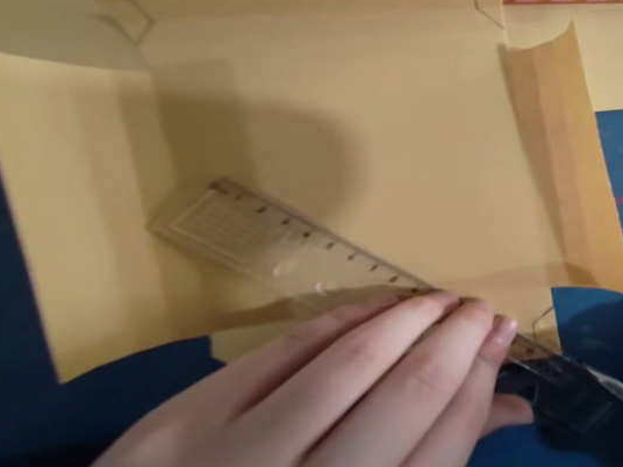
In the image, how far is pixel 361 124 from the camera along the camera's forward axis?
0.154 meters

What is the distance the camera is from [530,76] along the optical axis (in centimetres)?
12.2

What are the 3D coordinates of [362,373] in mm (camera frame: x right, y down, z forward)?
(13, 50, 118)

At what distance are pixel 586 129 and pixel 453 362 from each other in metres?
0.108

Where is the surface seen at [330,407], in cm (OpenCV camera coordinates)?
(0.6, 5.8, 11.6)

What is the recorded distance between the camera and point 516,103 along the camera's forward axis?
0.129 meters

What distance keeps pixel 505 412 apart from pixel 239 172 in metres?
0.160

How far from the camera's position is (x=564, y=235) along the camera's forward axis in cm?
12.9

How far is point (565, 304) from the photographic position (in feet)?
0.458

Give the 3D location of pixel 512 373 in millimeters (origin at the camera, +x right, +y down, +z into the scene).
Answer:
(76, 83, 155)

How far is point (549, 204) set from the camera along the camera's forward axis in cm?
13.1

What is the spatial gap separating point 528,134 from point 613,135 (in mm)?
38

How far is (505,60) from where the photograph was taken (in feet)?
0.418

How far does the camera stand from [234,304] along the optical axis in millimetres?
189

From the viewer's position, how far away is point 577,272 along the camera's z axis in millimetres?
129
